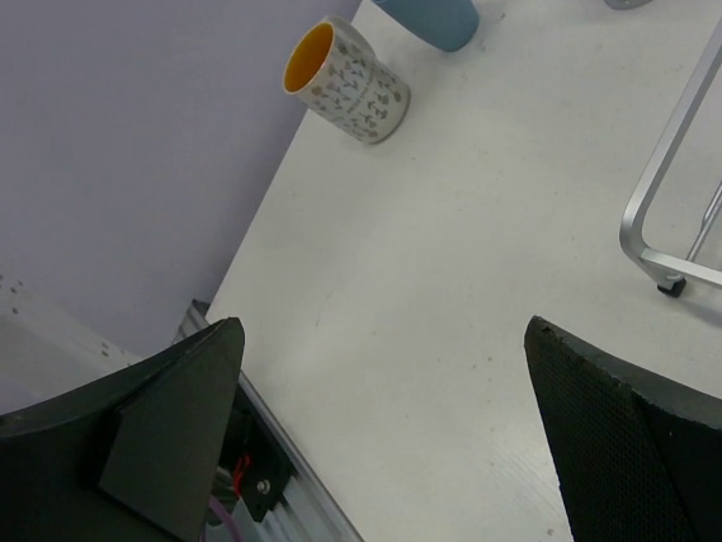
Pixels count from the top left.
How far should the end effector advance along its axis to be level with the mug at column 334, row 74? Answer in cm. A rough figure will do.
~38 cm.

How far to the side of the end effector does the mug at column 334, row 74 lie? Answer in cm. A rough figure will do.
5 cm left.

